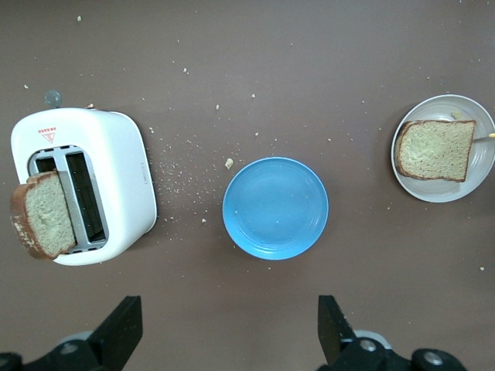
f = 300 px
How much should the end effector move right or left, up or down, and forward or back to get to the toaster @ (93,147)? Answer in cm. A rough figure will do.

Left: 20 cm, then up: 10 cm, then forward: 25 cm

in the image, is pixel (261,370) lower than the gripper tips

Yes

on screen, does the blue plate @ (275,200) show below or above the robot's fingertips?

Above

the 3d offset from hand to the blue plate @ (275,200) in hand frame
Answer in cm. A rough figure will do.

Right: 6 cm, then up: 0 cm, then forward: 41 cm

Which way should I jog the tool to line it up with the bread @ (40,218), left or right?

Left

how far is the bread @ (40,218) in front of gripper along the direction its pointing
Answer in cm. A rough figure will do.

20 cm

